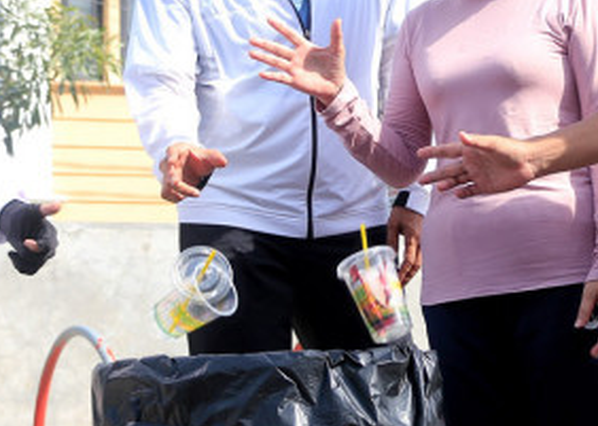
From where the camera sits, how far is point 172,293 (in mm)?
3577

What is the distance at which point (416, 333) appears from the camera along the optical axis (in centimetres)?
697

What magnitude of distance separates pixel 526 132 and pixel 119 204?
64.3 feet

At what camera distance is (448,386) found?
3598 millimetres

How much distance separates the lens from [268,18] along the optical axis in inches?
141

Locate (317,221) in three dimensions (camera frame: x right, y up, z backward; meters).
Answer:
(0.04, -0.02, -3.73)

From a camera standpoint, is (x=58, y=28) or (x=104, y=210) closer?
(x=58, y=28)

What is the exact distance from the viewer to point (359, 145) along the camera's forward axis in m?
3.63

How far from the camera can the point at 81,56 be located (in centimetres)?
1747

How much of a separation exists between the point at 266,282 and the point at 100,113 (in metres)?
19.3

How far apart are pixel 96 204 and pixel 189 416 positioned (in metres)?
19.8

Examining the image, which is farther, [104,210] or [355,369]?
[104,210]

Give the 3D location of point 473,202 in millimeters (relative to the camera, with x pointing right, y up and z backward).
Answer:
(396, 24, -3544)

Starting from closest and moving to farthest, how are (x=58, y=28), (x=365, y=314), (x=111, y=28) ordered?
(x=365, y=314) → (x=58, y=28) → (x=111, y=28)

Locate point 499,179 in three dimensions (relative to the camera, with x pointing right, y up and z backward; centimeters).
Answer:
(40, 7, -315)

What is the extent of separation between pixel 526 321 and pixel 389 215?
602 mm

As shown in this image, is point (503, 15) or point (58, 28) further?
point (58, 28)

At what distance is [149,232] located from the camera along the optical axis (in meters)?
6.67

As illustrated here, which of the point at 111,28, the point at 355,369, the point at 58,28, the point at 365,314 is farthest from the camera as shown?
the point at 111,28

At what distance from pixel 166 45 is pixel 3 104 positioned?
13.2 meters

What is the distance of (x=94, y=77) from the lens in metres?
19.7

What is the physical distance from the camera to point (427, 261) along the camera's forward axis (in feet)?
12.0

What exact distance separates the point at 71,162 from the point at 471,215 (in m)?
19.5
